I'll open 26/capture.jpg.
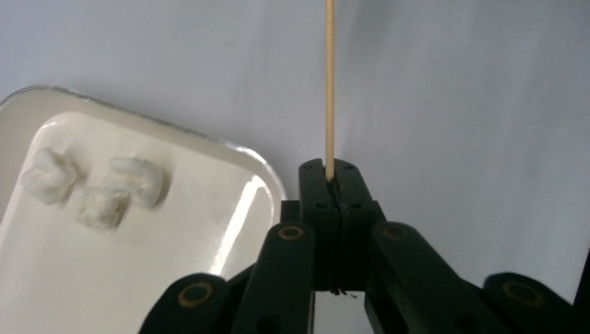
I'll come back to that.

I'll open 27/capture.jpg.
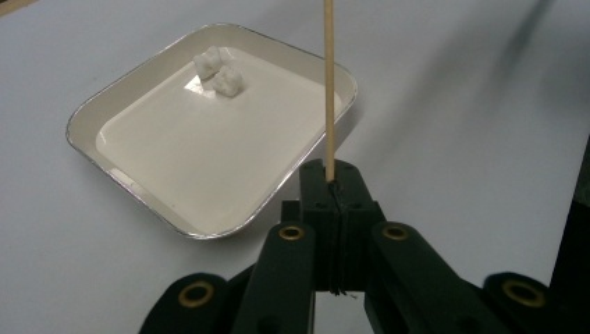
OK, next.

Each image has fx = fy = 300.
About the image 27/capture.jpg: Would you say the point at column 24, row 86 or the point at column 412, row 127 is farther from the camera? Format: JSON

{"value": "point at column 24, row 86"}

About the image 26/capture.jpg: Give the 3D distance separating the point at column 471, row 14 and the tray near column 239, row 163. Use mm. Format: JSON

{"value_mm": 132}

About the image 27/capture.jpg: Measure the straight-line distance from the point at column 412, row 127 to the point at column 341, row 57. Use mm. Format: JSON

{"value_mm": 88}

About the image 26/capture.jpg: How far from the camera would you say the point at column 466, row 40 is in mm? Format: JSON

{"value_mm": 144}

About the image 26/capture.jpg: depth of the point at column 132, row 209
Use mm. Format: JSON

{"value_mm": 151}

